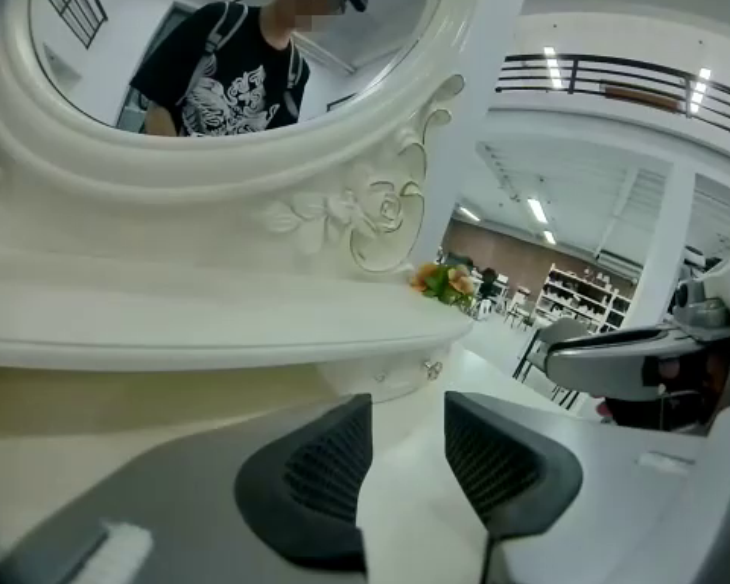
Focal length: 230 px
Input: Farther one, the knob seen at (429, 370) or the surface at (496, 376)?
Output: The surface at (496, 376)
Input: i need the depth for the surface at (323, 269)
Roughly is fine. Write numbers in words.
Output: Twenty-seven centimetres
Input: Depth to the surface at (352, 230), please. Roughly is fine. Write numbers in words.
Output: Twenty-six centimetres
